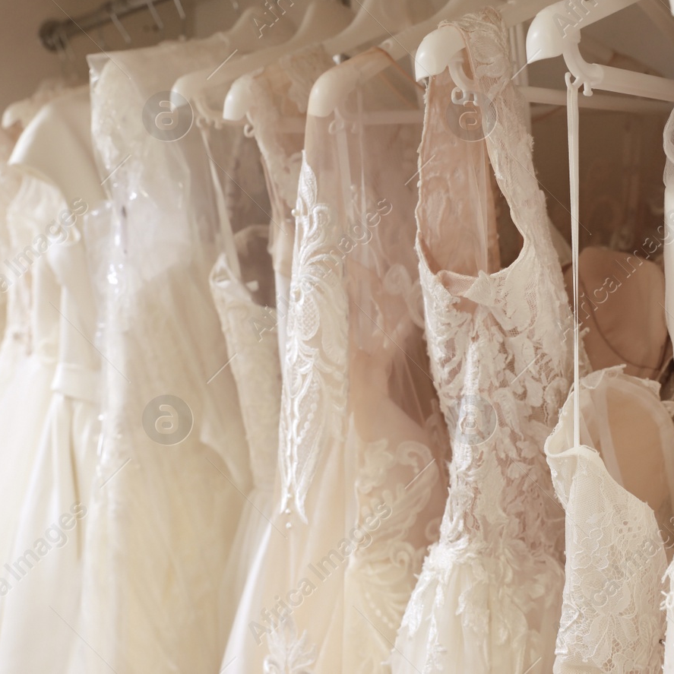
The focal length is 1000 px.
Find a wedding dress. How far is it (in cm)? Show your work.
Pixel: (251, 386)
Edges: (229, 619), (247, 229)
Span in pixels = √((247 - 229)² + (619 - 229)²) = 390 px
Real span ≈ 37.5 cm
Distance = focal length · real span / span in pixels = 1000 · 37.5 / 390 = 96.2 cm
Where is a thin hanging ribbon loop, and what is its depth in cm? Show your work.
Pixel: (575, 239)
Edges: (572, 75), (579, 443)
Span in pixels = √((579 - 572)² + (443 - 75)²) = 368 px
Real span ≈ 25.0 cm
Distance = focal length · real span / span in pixels = 1000 · 25.0 / 368 = 67.9 cm
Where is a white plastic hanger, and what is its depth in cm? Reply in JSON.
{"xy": [384, 5], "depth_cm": 94.9}
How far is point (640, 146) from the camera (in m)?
0.971
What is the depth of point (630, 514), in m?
0.680
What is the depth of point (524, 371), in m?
0.768
